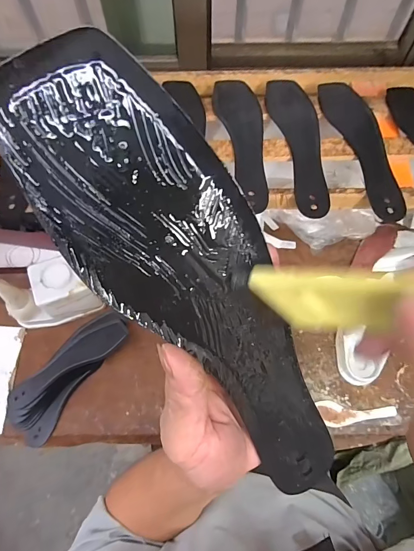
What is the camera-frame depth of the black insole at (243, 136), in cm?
52.8
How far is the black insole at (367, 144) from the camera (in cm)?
52.4
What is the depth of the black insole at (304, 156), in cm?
52.6
